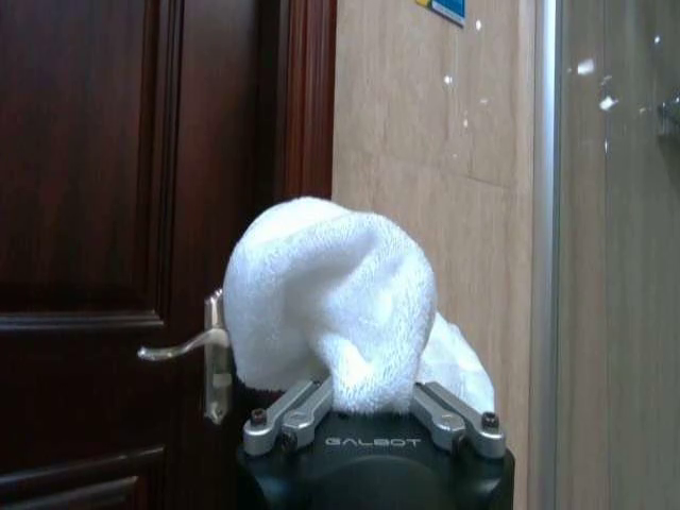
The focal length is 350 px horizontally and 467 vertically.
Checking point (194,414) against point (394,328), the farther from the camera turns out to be point (194,414).
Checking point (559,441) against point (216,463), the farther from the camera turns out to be point (559,441).
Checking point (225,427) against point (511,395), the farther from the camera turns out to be point (511,395).
